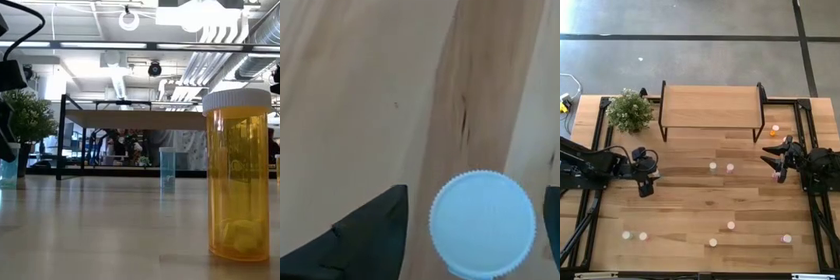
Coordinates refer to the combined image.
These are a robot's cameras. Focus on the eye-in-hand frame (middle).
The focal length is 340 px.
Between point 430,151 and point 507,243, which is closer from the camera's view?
point 507,243

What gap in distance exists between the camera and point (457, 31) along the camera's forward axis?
0.173 m

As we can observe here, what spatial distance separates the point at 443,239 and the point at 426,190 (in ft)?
0.222

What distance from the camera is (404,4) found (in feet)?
0.603

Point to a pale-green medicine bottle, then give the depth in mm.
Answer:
(482, 226), 83 mm

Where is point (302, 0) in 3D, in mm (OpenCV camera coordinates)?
(-65, -77, 196)

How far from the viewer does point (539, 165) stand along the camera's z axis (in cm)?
14.5

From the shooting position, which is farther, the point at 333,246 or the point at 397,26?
the point at 397,26

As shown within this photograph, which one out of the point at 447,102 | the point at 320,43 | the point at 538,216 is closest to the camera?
the point at 538,216

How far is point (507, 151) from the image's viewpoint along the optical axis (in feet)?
0.491

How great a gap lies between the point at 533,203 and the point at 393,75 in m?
0.090

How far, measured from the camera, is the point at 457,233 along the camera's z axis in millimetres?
83

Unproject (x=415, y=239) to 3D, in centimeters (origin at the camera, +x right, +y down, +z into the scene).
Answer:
(-0.2, 4.2, 14.5)

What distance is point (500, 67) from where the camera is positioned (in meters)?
0.163

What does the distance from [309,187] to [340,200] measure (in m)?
0.017

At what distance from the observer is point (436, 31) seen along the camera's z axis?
175 mm

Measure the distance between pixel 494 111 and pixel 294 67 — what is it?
105 mm

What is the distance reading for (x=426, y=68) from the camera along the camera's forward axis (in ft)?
0.557
